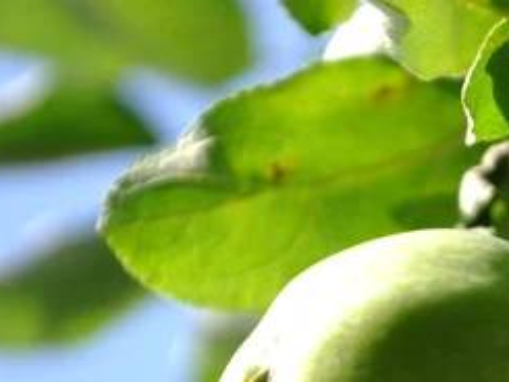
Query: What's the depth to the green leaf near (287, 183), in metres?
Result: Looks like 0.492 metres.
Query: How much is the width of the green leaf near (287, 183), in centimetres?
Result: I'd say 3.7 centimetres.
